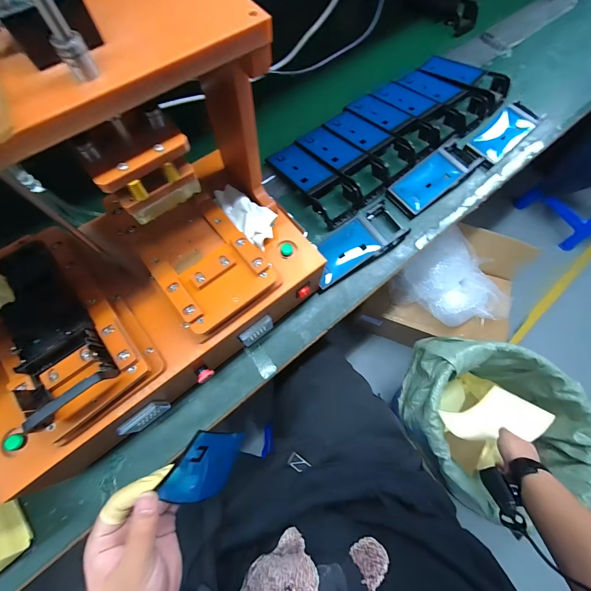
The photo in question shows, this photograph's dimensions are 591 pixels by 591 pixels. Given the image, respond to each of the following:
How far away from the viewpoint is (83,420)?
0.301m

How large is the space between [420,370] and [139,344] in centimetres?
76.2

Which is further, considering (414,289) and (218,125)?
(414,289)

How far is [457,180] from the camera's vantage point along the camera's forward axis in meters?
0.575

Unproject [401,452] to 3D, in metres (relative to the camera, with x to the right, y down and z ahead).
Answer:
(0.166, 0.246, 0.449)

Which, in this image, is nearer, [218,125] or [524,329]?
[218,125]

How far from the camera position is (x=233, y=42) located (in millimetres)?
206

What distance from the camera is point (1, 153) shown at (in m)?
0.162

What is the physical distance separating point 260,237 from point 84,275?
22.1cm

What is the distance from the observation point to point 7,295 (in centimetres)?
23.8

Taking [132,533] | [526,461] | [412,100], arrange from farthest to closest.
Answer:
[412,100] > [526,461] > [132,533]

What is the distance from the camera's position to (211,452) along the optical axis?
13.31 inches

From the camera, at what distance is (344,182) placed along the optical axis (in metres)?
0.557

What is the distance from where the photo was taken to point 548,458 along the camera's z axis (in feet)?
2.520

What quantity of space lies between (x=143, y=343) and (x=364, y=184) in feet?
1.735

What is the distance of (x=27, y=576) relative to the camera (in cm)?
37.6

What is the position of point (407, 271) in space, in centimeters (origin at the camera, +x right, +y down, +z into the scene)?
(37.5, -8.0, 95.7)

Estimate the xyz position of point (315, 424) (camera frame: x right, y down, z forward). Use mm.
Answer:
(38, 238, 532)

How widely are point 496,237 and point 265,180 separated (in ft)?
2.752

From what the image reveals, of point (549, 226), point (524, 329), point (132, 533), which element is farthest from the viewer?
point (549, 226)

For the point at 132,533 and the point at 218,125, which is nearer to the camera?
the point at 132,533

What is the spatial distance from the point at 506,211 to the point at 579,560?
5.229ft

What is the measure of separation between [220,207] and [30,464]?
360 mm
